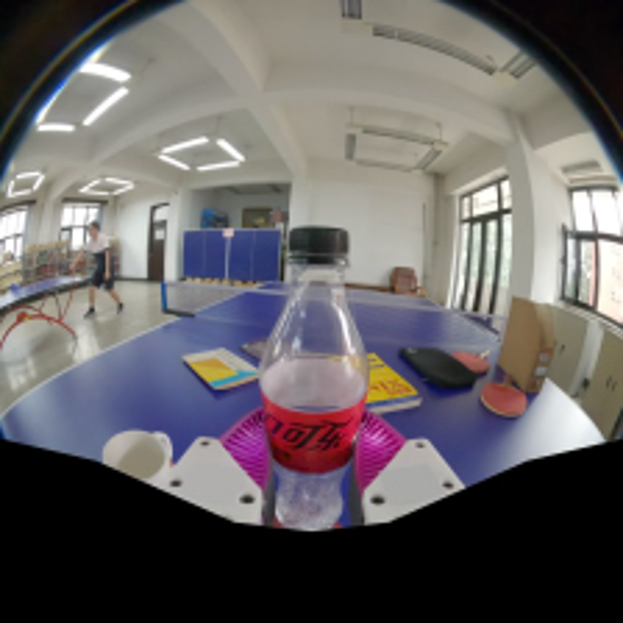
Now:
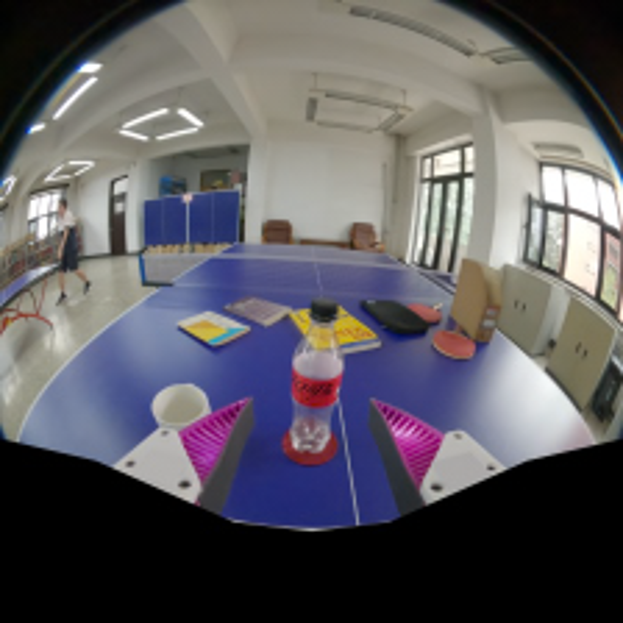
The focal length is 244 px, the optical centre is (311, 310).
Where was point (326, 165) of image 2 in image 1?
[367, 207]
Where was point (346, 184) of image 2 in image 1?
[387, 227]
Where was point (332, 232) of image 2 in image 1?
[373, 276]
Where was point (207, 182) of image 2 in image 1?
[249, 219]
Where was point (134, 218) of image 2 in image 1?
[174, 247]
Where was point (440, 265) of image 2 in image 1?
[481, 311]
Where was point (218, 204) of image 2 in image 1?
[259, 242]
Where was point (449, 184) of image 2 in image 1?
[487, 224]
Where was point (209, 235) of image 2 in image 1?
[249, 272]
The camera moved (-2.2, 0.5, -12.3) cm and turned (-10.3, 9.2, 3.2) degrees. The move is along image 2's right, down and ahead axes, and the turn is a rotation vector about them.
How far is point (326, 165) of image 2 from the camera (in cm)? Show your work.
In image 1: (367, 207)
Lens distortion: too large to triangulate
Depth by eye ≈ 555.1 cm
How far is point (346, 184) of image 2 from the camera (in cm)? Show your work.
In image 1: (387, 227)
Lens distortion: too large to triangulate
Depth by eye ≈ 578.4 cm
